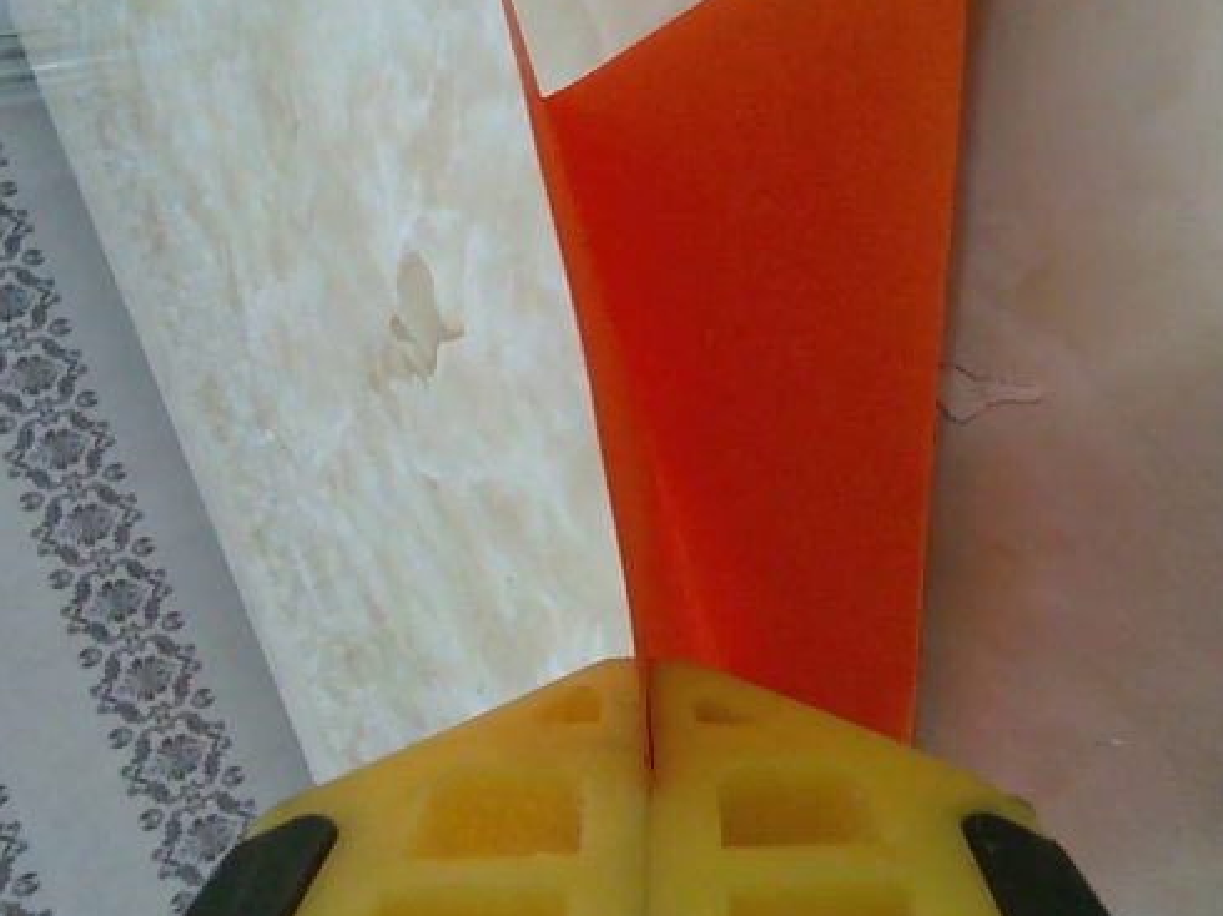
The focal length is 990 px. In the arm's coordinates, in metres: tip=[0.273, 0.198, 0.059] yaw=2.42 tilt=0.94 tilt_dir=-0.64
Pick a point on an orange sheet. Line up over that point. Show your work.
Orange sheet: at (750, 168)
Where the gripper would land: (973, 511)
Offset right in the image ≈ -0.035 m
Offset up in the image ≈ 0.035 m
Image right, in the arm's axes = (cos(yaw), sin(yaw)) = (cos(2.42), sin(2.42)) = (-0.751, 0.661)
Image up, in the arm's axes = (-sin(yaw), cos(yaw)) = (-0.661, -0.751)
Move = offset right · image right + offset up · image up = -0.035 · (-0.751, 0.661) + 0.035 · (-0.661, -0.751) = (0.003, -0.049) m
Goal = tip + move = (0.273, 0.198) + (0.003, -0.049) = (0.276, 0.149) m
Length of the move = √(0.003² + (-0.049)²) = 0.049 m
Lined up before moving (within 0.02 m)? 0.049 ≥ 0.02, so no
